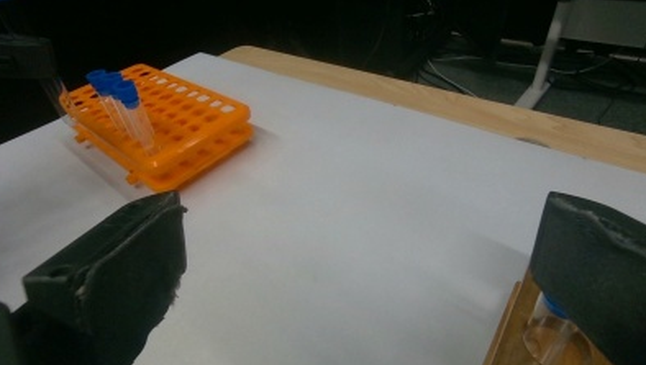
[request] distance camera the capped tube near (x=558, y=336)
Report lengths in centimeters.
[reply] approximately 13.1 cm
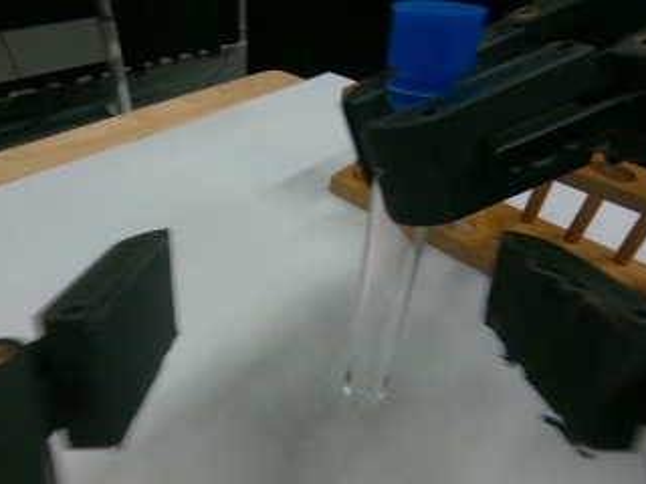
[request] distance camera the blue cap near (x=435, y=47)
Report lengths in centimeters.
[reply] approximately 8.3 cm
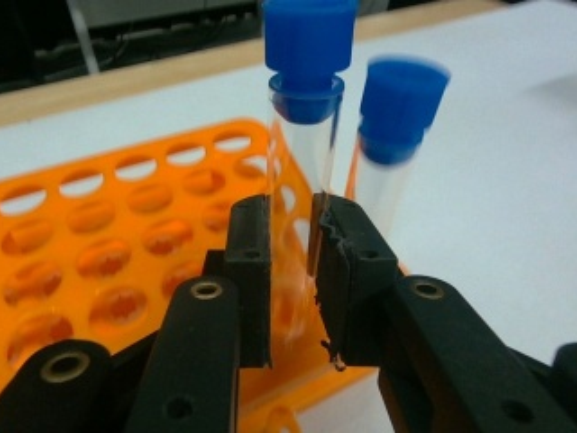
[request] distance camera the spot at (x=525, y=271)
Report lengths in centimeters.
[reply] approximately 19.8 cm
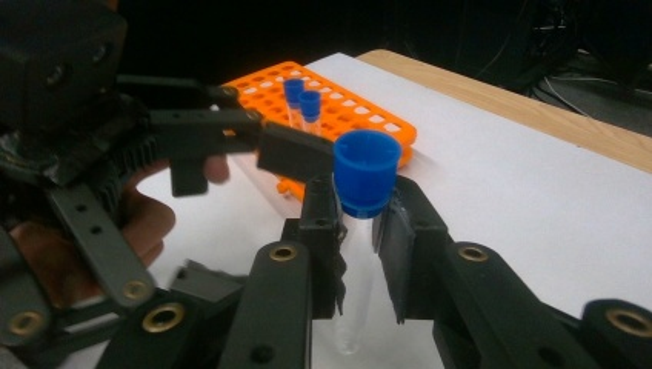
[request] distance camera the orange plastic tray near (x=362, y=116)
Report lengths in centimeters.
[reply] approximately 33.9 cm
